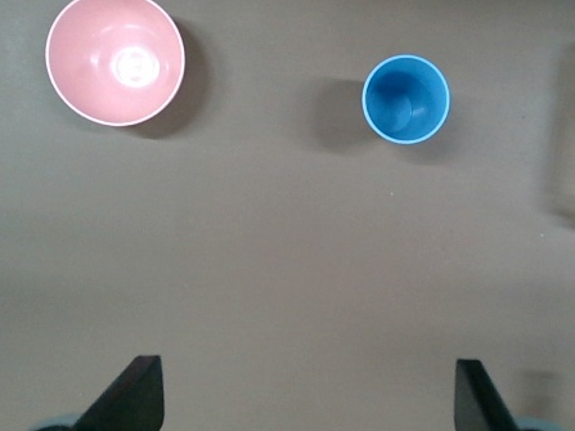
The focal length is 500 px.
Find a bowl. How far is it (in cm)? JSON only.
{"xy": [116, 61], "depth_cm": 53.8}
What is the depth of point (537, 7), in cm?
57.6
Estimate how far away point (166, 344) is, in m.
0.57
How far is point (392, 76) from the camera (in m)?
0.51
